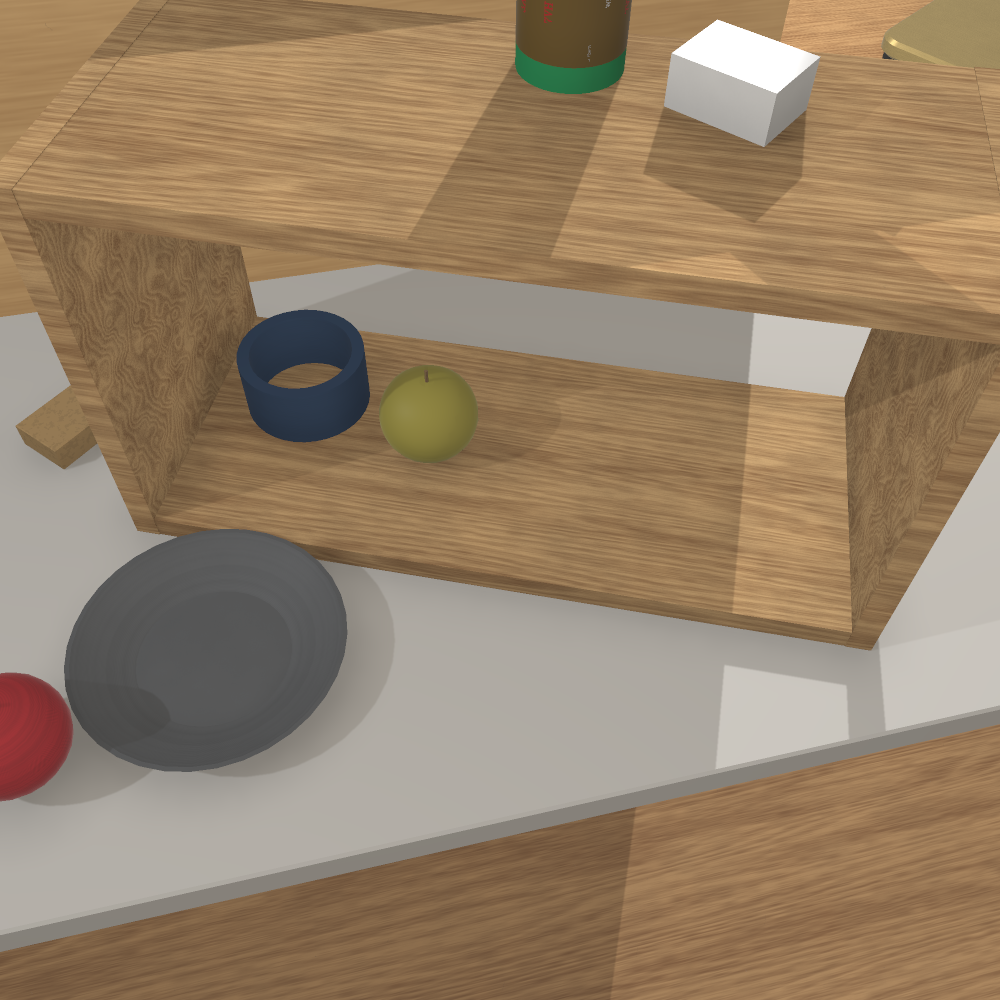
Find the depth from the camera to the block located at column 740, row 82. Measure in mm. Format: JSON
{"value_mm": 513}
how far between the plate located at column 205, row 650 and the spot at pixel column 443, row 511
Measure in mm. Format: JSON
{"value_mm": 186}
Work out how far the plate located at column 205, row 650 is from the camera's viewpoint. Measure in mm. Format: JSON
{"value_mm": 661}
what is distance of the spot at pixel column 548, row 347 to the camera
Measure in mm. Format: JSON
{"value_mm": 848}
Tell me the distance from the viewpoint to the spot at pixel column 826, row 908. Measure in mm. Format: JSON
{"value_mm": 1267}
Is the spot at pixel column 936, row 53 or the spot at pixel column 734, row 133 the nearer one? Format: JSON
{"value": "spot at pixel column 734, row 133"}
